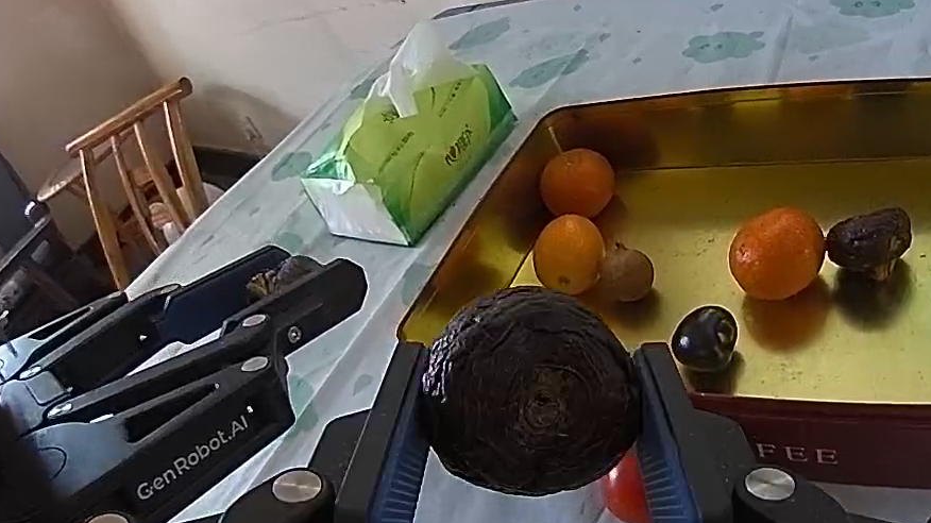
In a top-to-bottom list of what's in the photo, would the red cherry tomato near (x=626, y=495) be placed after the small dark round fruit near (x=531, y=394)?
(A) yes (B) no
Answer: A
With pixel rows counted downward from the top edge, which has the larger row number, the red cherry tomato near (x=626, y=495) or the small dark round fruit near (x=531, y=394)?
(A) the small dark round fruit (B) the red cherry tomato
Answer: B
